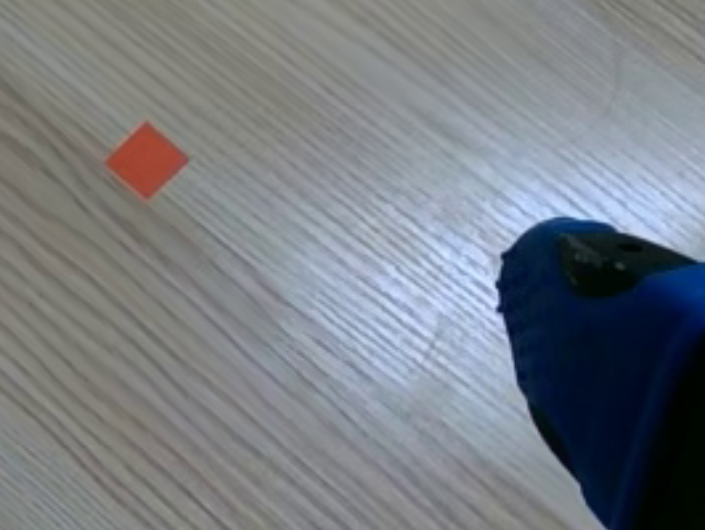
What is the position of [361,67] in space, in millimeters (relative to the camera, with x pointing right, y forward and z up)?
(3, 359, 68)

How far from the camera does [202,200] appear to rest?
33.3 cm

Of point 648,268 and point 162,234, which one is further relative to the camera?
point 162,234

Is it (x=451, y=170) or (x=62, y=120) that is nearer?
(x=62, y=120)

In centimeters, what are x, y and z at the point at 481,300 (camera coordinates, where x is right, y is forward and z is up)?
(4.1, 34.8, -1.1)

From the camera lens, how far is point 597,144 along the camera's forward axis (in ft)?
1.227

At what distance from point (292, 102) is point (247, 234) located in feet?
0.163

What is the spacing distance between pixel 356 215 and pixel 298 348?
4.9 centimetres

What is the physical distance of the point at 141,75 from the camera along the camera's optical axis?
0.339 metres

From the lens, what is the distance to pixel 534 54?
377 millimetres

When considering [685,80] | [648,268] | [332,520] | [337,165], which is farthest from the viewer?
[685,80]

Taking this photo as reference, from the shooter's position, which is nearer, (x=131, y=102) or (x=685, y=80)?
(x=131, y=102)

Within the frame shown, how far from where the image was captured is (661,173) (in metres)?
0.377

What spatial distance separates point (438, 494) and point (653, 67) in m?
0.174

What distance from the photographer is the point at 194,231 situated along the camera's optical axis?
0.329 metres

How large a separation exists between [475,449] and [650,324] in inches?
9.61

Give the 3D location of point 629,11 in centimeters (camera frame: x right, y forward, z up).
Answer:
(10.0, 39.2, 9.3)

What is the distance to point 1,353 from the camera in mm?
304

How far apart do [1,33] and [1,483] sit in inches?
5.75

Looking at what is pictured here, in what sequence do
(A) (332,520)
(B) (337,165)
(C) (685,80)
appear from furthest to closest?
(C) (685,80)
(B) (337,165)
(A) (332,520)

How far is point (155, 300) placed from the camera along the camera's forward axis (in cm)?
32.0

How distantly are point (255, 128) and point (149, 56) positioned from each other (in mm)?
43

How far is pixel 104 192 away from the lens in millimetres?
325
